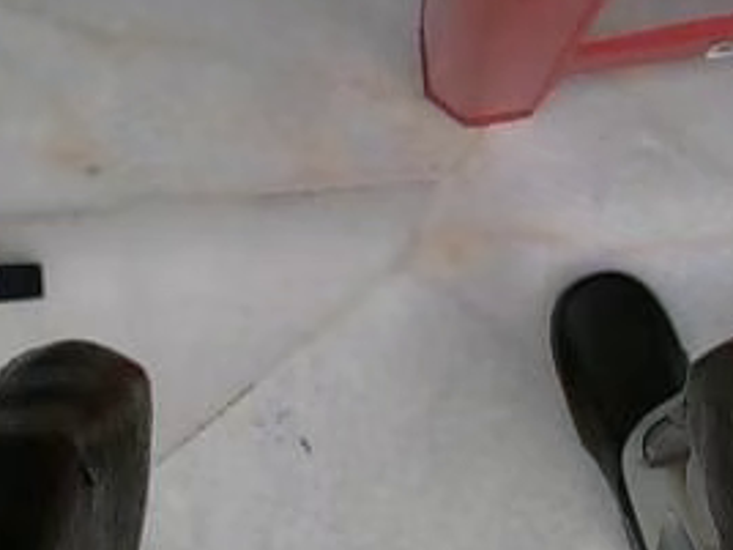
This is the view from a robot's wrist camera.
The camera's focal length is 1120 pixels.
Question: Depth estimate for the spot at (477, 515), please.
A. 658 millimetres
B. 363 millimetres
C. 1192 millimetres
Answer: A.

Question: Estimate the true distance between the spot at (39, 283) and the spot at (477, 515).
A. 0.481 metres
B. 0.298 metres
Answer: B.

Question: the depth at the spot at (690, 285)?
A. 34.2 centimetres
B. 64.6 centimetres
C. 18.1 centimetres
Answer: B.

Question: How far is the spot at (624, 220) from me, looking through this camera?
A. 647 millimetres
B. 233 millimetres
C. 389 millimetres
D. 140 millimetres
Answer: A.

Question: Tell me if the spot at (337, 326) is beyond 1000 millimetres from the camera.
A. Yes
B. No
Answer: B.

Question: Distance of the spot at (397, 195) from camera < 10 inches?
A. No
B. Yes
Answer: A.

